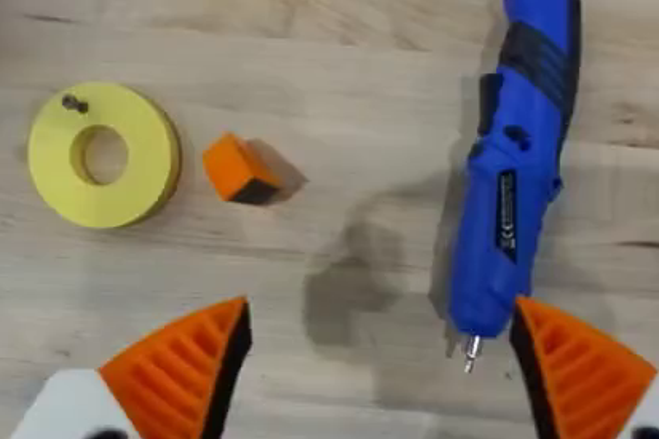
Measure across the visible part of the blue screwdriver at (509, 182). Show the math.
Real size: about 5.4 cm
Edges: (465, 174), (557, 191)
Size in pixels = sqrt((557 - 465)^2 + (191 - 174)^2) = 94 px
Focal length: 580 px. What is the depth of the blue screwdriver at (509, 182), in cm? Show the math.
Depth = focal length * real size / size in pixels = 580 * 5.4 / 94 = 33.3 cm
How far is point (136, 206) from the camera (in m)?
0.360
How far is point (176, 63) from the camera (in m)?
0.368
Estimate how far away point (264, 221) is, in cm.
37.5
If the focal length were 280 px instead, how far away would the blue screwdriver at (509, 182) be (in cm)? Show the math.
Depth = focal length * real size / size in pixels = 280 * 5.4 / 94 = 16.1 cm
